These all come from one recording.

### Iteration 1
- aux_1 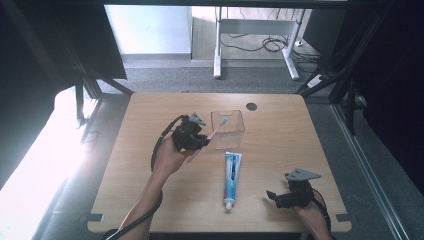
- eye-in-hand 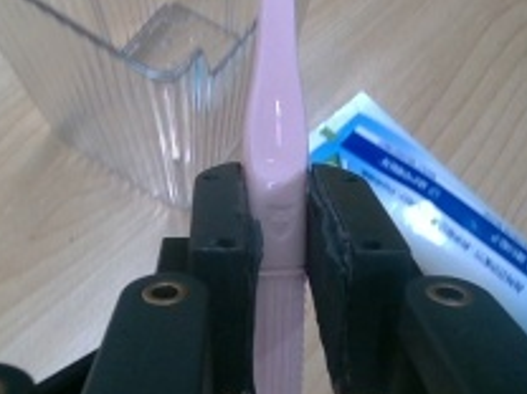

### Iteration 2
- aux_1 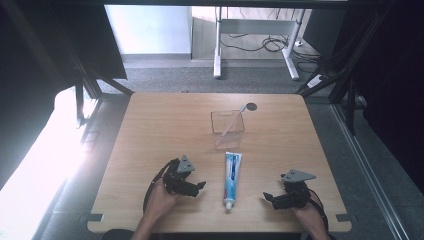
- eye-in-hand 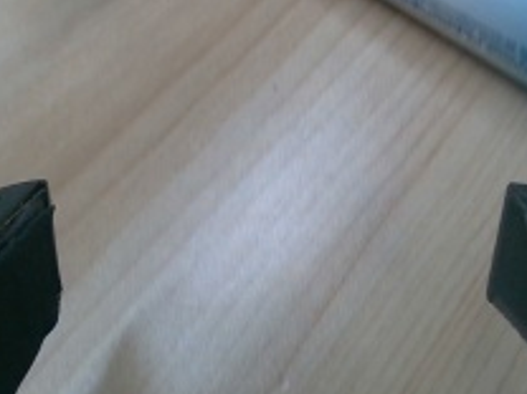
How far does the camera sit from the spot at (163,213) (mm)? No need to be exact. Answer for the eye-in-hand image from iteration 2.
Roughly 144mm.
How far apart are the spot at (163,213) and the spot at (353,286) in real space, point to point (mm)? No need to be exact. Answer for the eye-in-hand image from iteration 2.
Looks like 52mm.
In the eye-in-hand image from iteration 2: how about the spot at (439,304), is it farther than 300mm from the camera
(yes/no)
No
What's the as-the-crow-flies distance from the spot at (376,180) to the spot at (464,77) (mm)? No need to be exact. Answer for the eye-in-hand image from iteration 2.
Roughly 47mm.
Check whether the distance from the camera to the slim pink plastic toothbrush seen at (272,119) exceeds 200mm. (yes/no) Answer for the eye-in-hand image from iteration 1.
No
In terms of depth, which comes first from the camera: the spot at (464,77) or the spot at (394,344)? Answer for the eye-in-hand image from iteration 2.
Pretty sure it's the spot at (394,344).
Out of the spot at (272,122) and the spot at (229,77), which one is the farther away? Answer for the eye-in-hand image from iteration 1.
That's the spot at (229,77).
